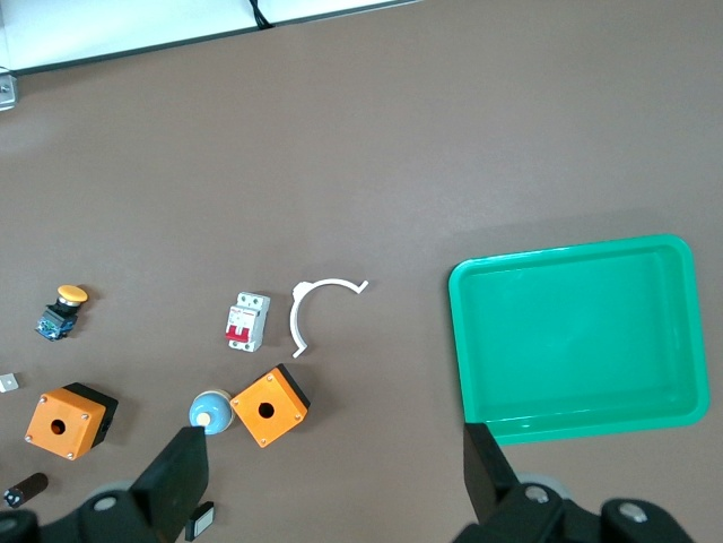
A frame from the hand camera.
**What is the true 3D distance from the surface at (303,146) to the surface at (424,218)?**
206 mm.

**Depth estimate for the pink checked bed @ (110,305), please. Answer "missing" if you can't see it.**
missing

